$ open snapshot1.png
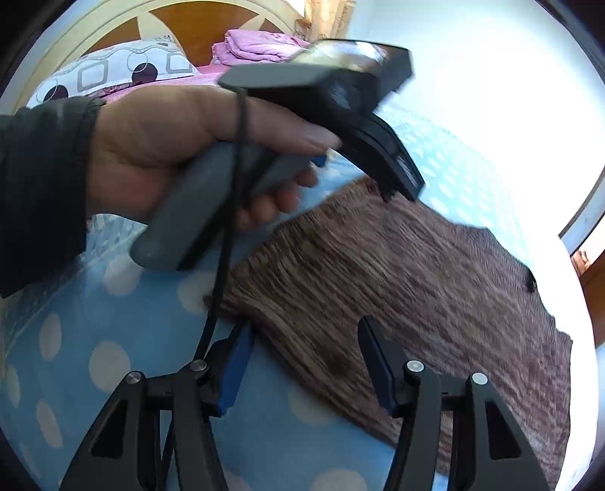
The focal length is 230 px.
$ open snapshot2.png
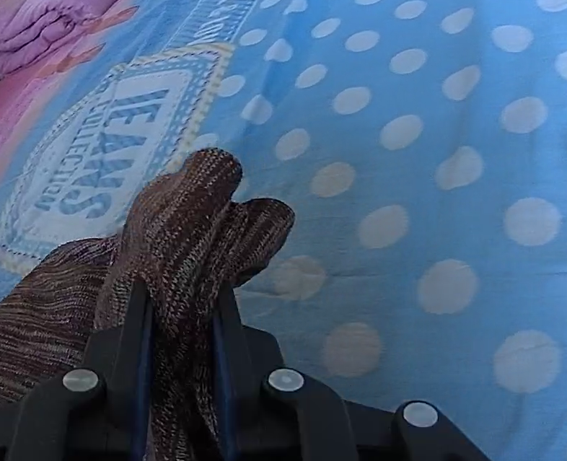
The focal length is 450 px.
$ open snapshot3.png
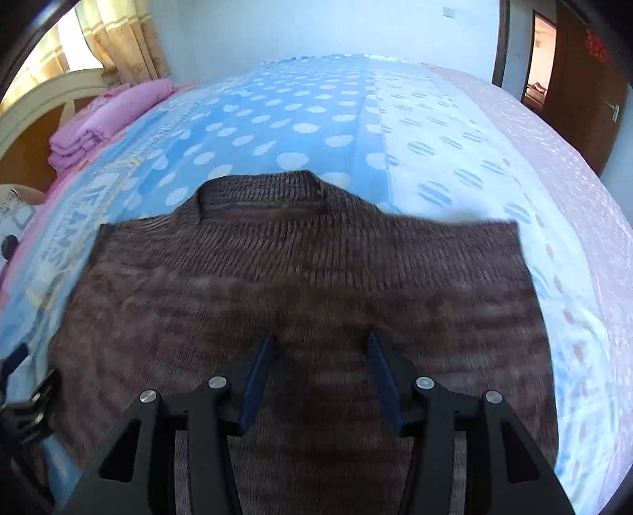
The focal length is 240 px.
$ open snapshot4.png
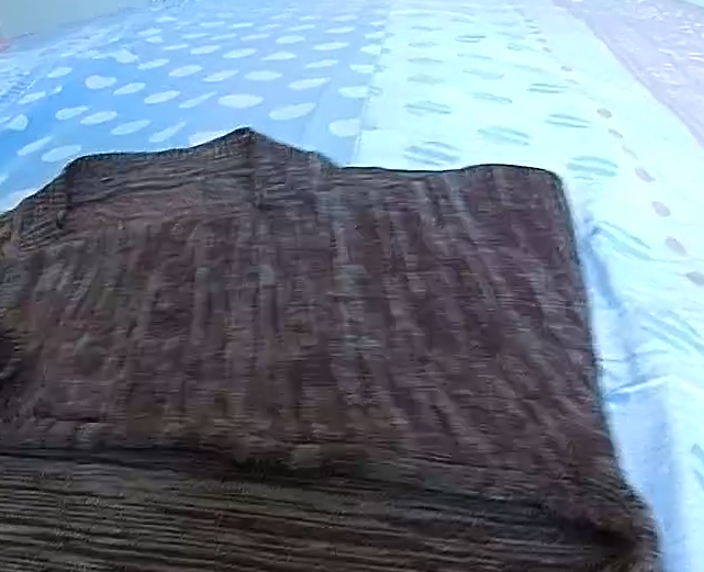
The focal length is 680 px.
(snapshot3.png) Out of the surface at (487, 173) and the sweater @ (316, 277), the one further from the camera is the surface at (487, 173).
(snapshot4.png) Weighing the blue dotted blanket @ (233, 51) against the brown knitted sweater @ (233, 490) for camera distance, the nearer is the brown knitted sweater.
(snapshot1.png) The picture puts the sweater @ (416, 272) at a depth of 17.5 centimeters.
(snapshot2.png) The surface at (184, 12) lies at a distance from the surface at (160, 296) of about 57.7 centimeters.
